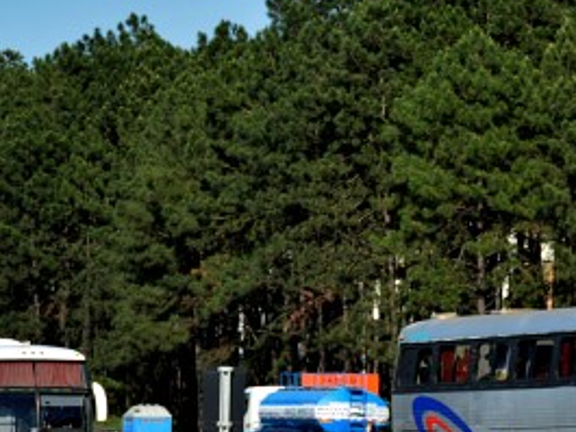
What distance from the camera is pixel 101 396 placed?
48.8 metres

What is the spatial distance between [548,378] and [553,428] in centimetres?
89

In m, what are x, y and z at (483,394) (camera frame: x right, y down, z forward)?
(3.27, 2.98, 39.70)

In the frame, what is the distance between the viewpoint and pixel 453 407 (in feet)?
133

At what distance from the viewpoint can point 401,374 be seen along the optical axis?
4313cm

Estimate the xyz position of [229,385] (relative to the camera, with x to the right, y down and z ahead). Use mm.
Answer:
(-601, 1740, 24511)

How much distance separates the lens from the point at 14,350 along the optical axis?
49.6 meters

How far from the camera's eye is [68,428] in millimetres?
49682

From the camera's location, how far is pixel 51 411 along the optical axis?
49299 millimetres

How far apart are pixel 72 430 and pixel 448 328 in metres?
11.2

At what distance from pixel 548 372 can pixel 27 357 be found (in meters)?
15.1

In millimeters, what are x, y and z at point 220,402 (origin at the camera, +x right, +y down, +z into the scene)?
(-690, 1918, 24516)

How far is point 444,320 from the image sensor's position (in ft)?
138

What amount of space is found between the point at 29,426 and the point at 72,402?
42.8 inches

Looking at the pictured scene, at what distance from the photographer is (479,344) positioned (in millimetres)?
40238

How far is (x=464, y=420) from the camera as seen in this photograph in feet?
132
